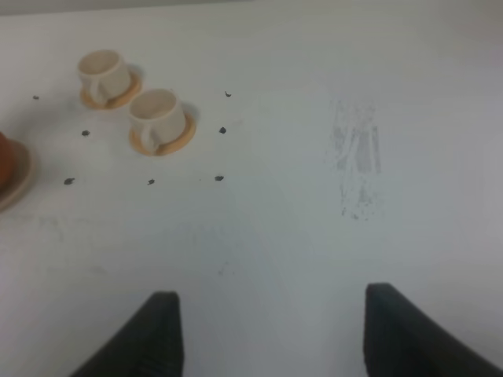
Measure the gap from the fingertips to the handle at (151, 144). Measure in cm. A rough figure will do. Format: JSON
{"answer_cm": 40}
